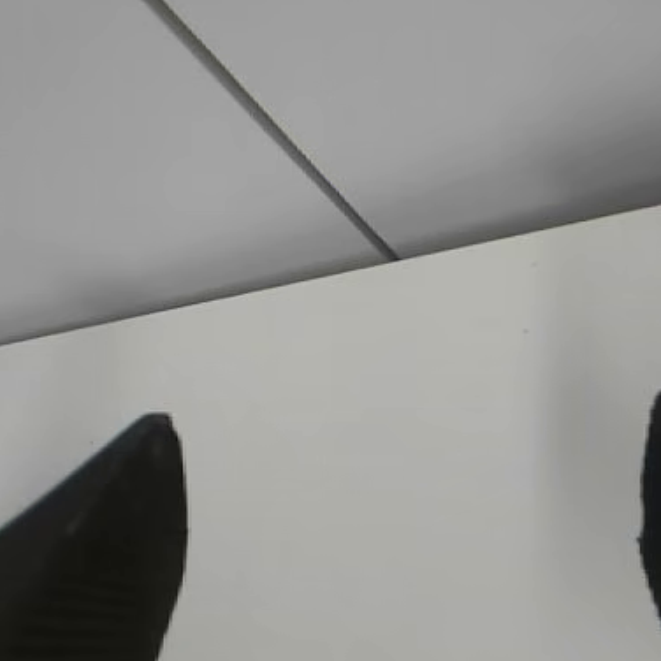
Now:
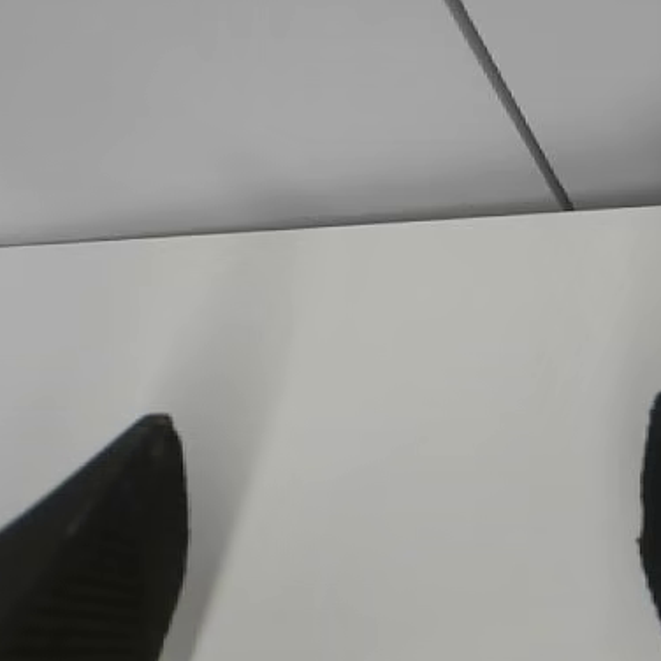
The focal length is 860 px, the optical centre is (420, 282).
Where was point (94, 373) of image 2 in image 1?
out of view
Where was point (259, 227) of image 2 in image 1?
[91, 322]
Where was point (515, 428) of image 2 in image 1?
[355, 489]
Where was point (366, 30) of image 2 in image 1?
[145, 113]
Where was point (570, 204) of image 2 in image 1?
[395, 255]
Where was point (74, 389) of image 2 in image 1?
out of view
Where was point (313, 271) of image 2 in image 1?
[144, 360]
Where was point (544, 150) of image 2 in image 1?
[354, 206]
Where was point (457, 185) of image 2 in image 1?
[280, 251]
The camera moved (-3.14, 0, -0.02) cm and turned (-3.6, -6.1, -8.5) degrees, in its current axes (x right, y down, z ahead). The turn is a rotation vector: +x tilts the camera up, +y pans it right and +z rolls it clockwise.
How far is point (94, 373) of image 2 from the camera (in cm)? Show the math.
Same point in image 1: out of view, so can't triangulate
Depth by eye: about 40.0 cm
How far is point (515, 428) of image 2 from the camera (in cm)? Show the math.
Same point in image 1: (355, 489)
Lens distortion: small
Corrected for the turn = (355, 489) rotated by (3.6, 6.1, 8.5) degrees = (421, 427)
Parallax in x = 421 - 515 = -94 px
Pixels from centre = 421 - 420 = 1 px
Depth = (focal length * move right - pixels from centre * move ahead) / parallax = (860 * (-3.14) - 1 * (-0.02)) / (-94) = (-2700.4 - (-0.02)) / (-94) = -2700.38 / (-94) = 28.7 cm
